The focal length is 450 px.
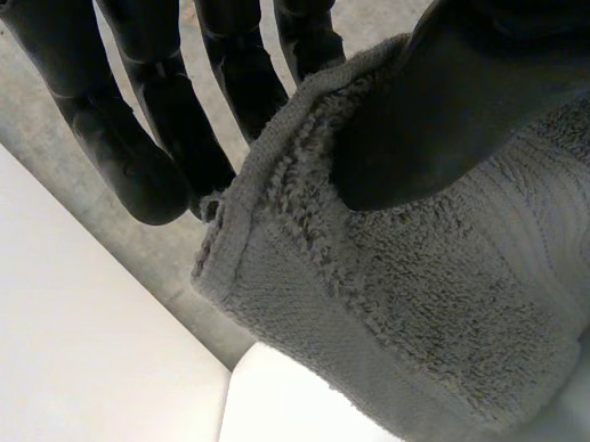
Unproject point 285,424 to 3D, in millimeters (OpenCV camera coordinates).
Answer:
(-8, 188, 408)

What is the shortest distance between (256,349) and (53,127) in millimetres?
432

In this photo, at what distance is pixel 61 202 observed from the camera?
637 millimetres

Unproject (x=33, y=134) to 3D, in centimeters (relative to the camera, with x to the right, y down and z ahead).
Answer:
(-37.1, -12.2, 62.5)

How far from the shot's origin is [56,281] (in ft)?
1.622

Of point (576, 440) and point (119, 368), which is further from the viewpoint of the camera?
point (119, 368)

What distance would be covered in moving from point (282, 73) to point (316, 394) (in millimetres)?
430

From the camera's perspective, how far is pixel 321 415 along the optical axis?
0.372m

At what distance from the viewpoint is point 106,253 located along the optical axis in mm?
634

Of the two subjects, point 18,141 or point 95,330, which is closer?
point 95,330

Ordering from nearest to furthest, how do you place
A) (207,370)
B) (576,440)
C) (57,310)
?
1. (576,440)
2. (57,310)
3. (207,370)

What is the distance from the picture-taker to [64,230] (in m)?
0.589

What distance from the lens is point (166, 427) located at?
458mm

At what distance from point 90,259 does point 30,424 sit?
0.910ft

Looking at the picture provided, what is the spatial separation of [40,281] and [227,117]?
321mm

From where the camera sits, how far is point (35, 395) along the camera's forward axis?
0.364 meters

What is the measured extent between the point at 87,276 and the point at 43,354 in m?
0.163

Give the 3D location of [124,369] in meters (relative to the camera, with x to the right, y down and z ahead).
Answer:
(-0.184, 0.161, 0.476)

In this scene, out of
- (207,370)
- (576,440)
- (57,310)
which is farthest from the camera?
(207,370)

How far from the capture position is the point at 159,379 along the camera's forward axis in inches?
20.14

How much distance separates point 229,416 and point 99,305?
205 mm

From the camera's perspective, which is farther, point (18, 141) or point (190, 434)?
point (18, 141)

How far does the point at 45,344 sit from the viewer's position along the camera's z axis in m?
0.412
